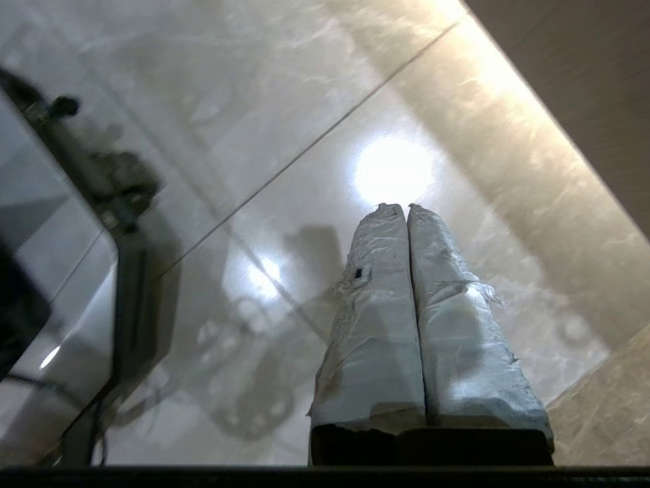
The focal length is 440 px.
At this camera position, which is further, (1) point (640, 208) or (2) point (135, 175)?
(2) point (135, 175)

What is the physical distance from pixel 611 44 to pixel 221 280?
0.587 metres

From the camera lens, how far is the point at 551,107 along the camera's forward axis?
1.437 feet

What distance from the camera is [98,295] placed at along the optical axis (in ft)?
1.541

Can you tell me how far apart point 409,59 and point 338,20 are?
12.1 cm

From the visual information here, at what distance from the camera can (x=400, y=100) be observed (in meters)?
0.657

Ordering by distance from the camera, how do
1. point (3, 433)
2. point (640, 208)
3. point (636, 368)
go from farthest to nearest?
point (636, 368)
point (3, 433)
point (640, 208)

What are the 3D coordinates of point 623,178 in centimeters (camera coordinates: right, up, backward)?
(30.4, 6.7, -41.3)

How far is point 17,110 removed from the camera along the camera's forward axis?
17.69 inches

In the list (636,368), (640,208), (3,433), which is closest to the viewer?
(640,208)

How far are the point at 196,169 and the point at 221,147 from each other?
53mm

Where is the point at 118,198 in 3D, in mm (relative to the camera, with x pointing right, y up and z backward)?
(-235, 52, -523)

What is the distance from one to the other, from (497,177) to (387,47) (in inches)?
10.29

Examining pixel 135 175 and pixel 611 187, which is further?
pixel 135 175

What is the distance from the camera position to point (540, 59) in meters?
0.397

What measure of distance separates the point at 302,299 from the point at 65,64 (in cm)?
50.2

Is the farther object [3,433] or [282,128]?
[282,128]

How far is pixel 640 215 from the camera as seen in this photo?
1.415ft

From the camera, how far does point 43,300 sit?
0.472 metres

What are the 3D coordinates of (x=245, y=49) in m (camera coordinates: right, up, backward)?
(-0.118, 0.291, -0.668)

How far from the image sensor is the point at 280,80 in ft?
2.192

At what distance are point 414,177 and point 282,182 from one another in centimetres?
20.3

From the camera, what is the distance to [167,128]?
687 mm
